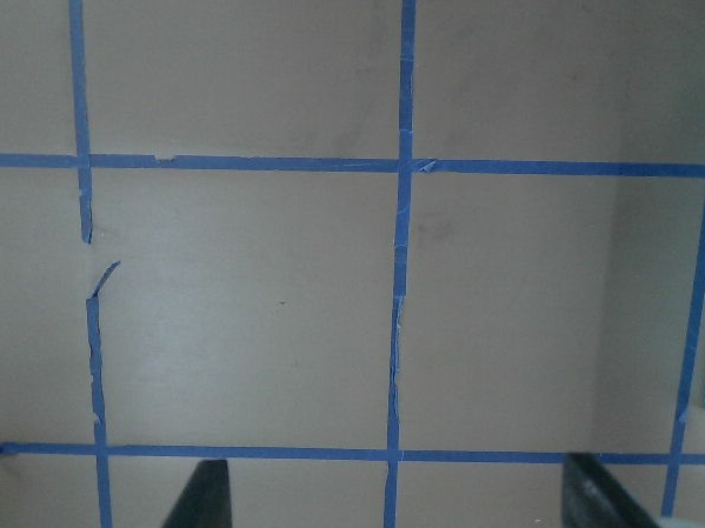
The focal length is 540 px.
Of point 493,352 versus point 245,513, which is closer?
point 493,352

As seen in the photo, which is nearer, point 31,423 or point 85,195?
point 85,195

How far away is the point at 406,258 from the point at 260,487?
23.5 centimetres

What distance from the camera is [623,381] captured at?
446 millimetres

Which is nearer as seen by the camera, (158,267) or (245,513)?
(158,267)

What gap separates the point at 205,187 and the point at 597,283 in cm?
31.8

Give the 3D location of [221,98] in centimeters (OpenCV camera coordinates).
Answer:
(-9.8, -12.4, 40.9)

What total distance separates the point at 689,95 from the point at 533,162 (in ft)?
0.408

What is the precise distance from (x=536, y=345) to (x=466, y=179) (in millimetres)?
147

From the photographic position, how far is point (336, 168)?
41.8 centimetres

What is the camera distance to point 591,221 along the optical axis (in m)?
0.423

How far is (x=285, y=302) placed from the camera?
1.436ft

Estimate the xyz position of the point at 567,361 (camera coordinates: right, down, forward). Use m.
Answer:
(0.176, 0.080, 0.444)

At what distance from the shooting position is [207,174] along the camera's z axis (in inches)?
16.52

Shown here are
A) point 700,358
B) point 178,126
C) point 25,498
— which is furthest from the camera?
point 25,498

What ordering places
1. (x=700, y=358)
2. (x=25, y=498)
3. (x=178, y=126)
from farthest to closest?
(x=25, y=498), (x=700, y=358), (x=178, y=126)

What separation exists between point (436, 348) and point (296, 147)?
195 mm

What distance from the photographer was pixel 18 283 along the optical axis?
437 millimetres

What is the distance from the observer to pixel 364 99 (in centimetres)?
40.8

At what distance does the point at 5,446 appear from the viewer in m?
0.463

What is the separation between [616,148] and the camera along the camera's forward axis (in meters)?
0.413

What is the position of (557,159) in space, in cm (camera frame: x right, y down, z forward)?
(15.6, -8.0, 41.5)

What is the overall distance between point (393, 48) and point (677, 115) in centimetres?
22.0
